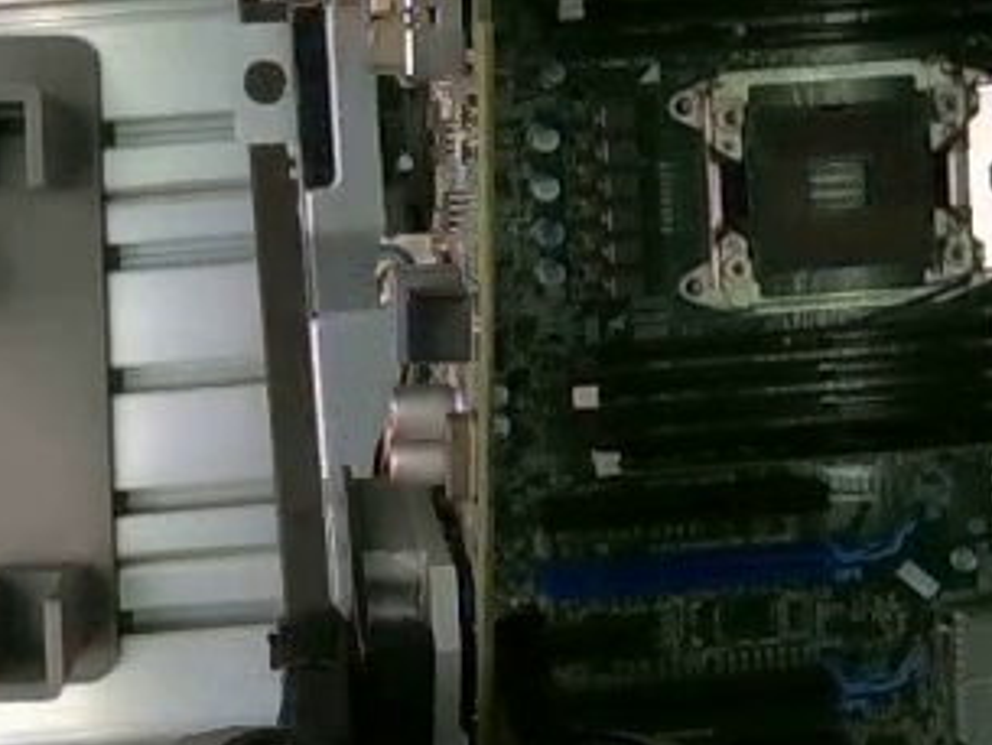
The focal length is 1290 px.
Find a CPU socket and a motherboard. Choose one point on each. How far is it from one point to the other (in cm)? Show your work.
CPU socket: at (837, 183), depth ≈ 39.6 cm
Motherboard: at (886, 222), depth ≈ 39.6 cm
Difference across the image ≈ 2.0 cm
Depth difference = 39.6 - 39.6 = 0.0 cm
Total distance = sqrt(difference across the image^2 + depth difference^2) = sqrt(2.0^2 + 0.0^2) = 2.0 cm
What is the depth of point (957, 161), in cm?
39.1
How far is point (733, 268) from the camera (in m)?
0.394
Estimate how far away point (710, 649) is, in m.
0.404
